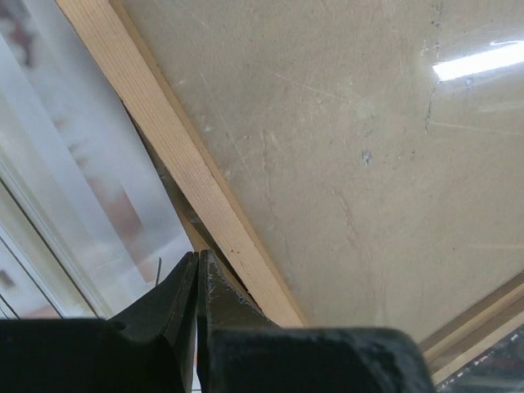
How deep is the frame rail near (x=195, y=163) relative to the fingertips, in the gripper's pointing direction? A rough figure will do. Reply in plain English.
Approx. 2 cm.

